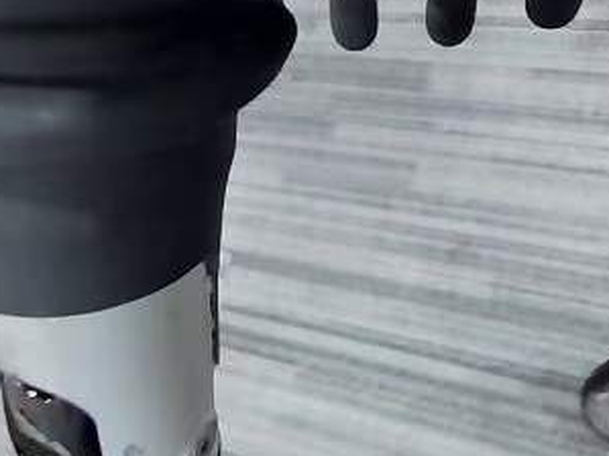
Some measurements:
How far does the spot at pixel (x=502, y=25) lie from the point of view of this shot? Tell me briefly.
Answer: Estimated at 63.6 centimetres.
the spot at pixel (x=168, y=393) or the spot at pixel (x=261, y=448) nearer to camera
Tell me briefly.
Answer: Closer: the spot at pixel (x=168, y=393)
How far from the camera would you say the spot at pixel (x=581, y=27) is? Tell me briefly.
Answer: 60.2 centimetres or so.
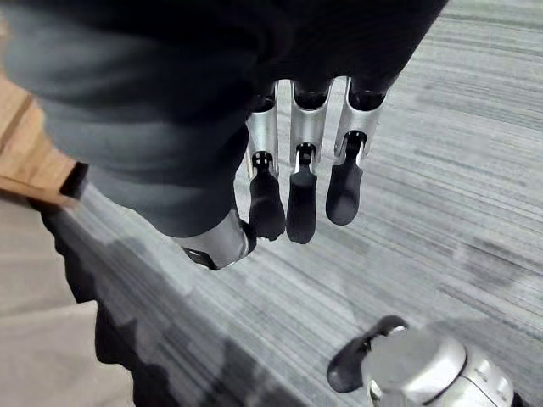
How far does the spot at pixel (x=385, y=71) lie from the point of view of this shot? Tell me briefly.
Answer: Estimated at 8.6 centimetres.
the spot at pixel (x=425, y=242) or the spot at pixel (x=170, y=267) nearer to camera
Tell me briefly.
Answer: Closer: the spot at pixel (x=425, y=242)
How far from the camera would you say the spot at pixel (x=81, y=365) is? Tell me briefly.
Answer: 50.7 centimetres or so.
